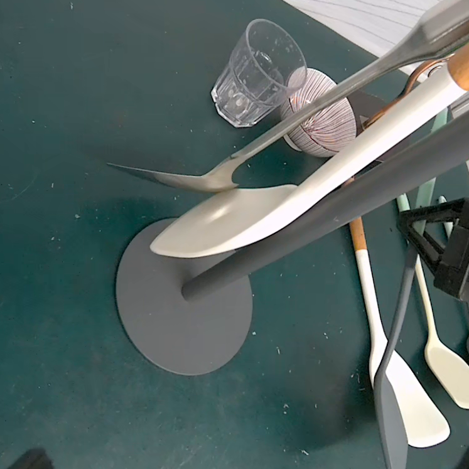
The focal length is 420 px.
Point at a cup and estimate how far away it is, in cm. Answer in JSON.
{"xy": [262, 75], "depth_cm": 43.5}
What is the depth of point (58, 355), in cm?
31.4
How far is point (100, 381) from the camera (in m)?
0.325
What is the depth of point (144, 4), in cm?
48.3
